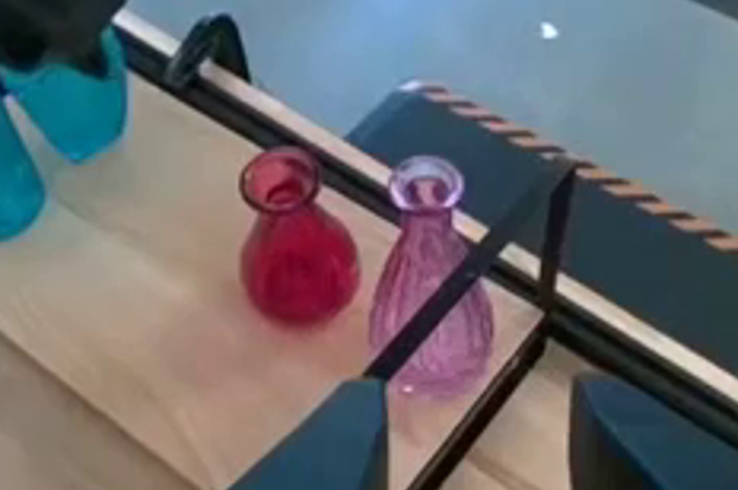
Prompt: Asked to hand over the right-hand one of the two as seen in the picture, which would you give, the red vase @ (303,272) or the pink vase @ (450,364)?
Response: The pink vase.

Prompt: If someone pokes the right side of the pink vase @ (450,364) from the camera's perspective, does it slide closer or farther with respect to the red vase @ (303,272)?
Response: Closer.

